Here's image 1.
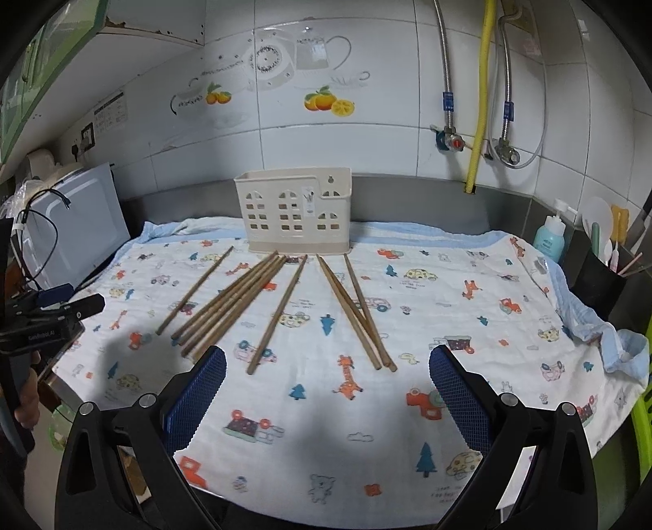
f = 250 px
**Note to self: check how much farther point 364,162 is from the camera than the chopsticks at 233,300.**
13.9 centimetres

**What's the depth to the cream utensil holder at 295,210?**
39.9 centimetres

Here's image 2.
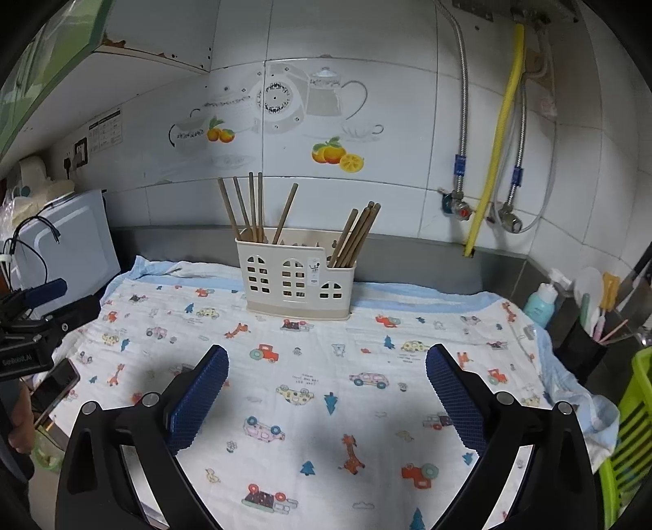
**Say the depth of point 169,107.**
38.3 centimetres

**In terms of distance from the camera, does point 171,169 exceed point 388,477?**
yes

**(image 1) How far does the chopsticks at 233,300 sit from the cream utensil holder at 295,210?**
17.5 centimetres

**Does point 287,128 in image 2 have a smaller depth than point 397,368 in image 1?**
no

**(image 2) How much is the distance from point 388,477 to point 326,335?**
24.9 centimetres

